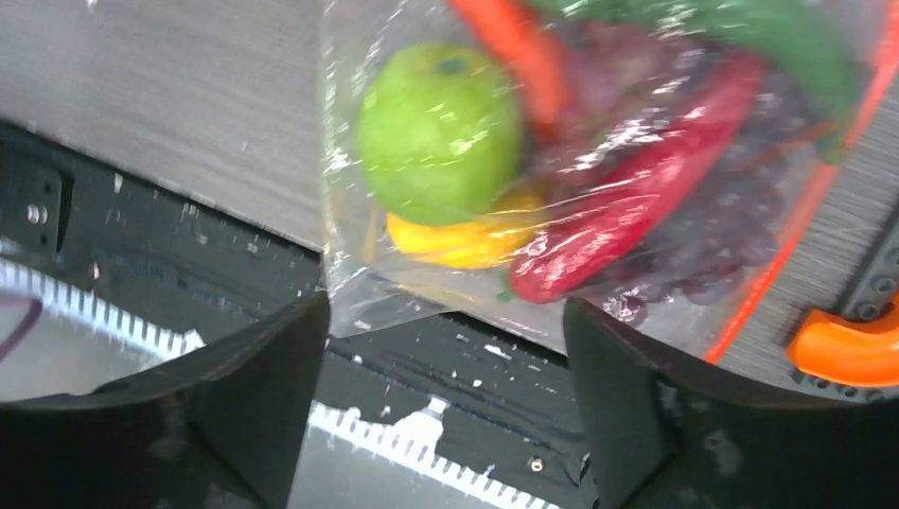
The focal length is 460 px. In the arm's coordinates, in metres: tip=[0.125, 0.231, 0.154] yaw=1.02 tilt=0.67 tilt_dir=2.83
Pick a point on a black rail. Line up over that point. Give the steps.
Black rail: pixel (127, 223)
Going straight down, the gripper lands at: (477, 250)
Gap right in the image ~ -0.260 m
Gap up in the image ~ -0.003 m
Image right, in the arm's axes = (cos(yaw), sin(yaw)) = (cos(1.02), sin(1.02)) = (0.523, 0.852)
Image up, in the arm's axes = (-sin(yaw), cos(yaw)) = (-0.852, 0.523)
Move = gap right * image right + gap up * image up = -0.260 * (0.523, 0.852) + (-0.003) * (-0.852, 0.523) = (-0.133, -0.223) m
Goal = tip + move = (0.125, 0.231) + (-0.133, -0.223) = (-0.008, 0.008) m
Distance to move = sqrt((-0.133)**2 + (-0.223)**2) = 0.260 m
Lined up to begin with (within 0.02 m)? 0.260 >= 0.02, so no
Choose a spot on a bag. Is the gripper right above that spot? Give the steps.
Bag: pixel (626, 202)
Going straight down, the gripper lands at: (477, 250)
Gap right in the image ~ 0.068 m
Gap up in the image ~ 0.027 m
Image right, in the arm's axes = (cos(yaw), sin(yaw)) = (cos(1.02), sin(1.02)) = (0.523, 0.852)
Image up, in the arm's axes = (-sin(yaw), cos(yaw)) = (-0.852, 0.523)
Move = gap right * image right + gap up * image up = 0.068 * (0.523, 0.852) + 0.027 * (-0.852, 0.523) = (0.013, 0.072) m
Goal = tip + move = (0.125, 0.231) + (0.013, 0.072) = (0.138, 0.303) m
Distance to move = sqrt(0.013**2 + 0.072**2) = 0.073 m
Lined up (within 0.02 m)? 0.073 >= 0.02, so no
